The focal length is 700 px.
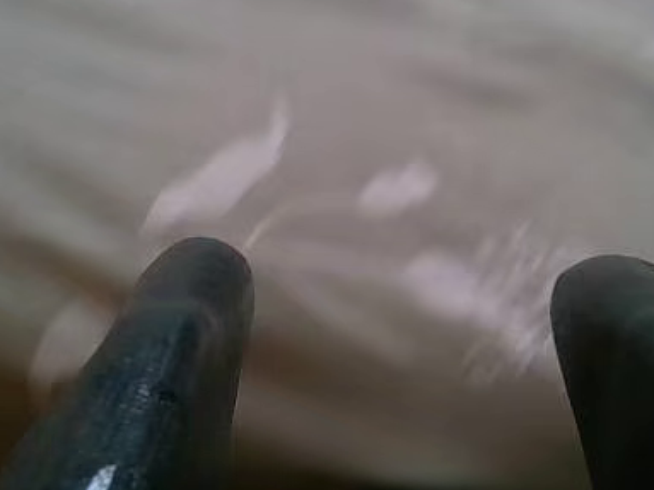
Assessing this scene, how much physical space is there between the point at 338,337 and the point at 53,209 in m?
0.11

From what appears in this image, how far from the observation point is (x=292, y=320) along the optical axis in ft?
0.77

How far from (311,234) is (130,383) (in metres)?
0.18

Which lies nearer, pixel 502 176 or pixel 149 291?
pixel 149 291

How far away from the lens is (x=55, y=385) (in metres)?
0.24

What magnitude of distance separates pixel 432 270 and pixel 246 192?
7.0cm

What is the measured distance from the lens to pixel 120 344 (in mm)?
70

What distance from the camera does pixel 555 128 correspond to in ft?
0.85

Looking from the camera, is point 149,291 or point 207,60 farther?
point 207,60

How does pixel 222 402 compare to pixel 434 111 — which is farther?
pixel 434 111

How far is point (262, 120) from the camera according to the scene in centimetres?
25.3

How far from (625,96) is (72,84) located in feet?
0.69

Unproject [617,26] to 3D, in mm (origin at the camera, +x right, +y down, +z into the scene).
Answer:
(120, -91, 281)

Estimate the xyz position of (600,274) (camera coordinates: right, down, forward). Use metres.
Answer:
(0.037, 0.004, 0.092)

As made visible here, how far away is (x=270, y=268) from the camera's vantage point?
0.24 meters

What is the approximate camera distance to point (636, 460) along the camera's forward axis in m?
0.07

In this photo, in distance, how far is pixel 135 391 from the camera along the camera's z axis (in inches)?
2.46

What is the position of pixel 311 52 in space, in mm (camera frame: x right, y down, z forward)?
(-6, -73, 265)

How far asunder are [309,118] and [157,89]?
0.06 metres

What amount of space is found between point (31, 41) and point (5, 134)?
0.04 meters

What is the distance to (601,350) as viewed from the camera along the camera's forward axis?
0.274 feet
